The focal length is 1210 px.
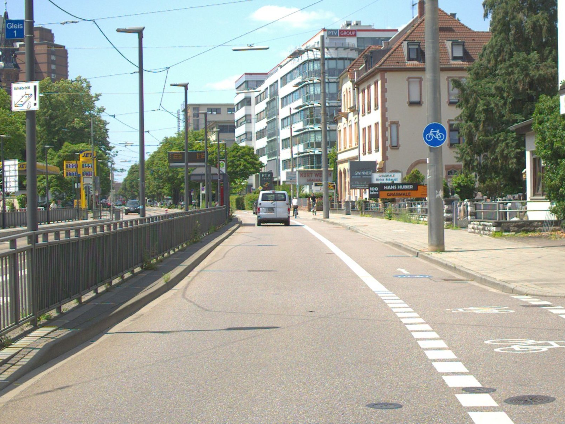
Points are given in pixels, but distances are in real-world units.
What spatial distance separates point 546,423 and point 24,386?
402 cm

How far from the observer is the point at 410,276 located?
22.7 metres

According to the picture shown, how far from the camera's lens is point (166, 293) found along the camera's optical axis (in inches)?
693

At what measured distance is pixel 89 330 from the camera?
40.0ft

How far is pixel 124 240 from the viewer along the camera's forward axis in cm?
1836

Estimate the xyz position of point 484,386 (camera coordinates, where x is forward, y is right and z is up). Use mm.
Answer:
(9258, 1549, -1331)

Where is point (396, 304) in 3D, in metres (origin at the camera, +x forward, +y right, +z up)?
(16.01, 1.51, -1.22)

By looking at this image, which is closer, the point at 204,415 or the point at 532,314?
the point at 204,415

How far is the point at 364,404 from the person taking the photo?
8.54 meters

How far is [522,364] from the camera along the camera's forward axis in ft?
33.8

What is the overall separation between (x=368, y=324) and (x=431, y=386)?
4.14 m

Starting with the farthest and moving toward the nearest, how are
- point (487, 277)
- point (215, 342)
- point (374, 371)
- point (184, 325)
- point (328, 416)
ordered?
point (487, 277)
point (184, 325)
point (215, 342)
point (374, 371)
point (328, 416)

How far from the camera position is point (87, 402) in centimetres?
868

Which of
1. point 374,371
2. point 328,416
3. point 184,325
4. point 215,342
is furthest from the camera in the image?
point 184,325

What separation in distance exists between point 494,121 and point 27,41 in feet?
141

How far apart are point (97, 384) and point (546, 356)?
399cm

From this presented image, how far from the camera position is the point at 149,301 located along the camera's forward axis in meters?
16.0

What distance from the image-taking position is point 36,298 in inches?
471

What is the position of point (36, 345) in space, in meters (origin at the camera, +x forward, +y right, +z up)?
(10.89, -2.21, -1.19)

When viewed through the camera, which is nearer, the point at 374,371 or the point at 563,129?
the point at 374,371

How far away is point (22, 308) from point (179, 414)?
3.63m

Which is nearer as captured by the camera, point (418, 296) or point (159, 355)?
point (159, 355)

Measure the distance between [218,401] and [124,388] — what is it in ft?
3.13
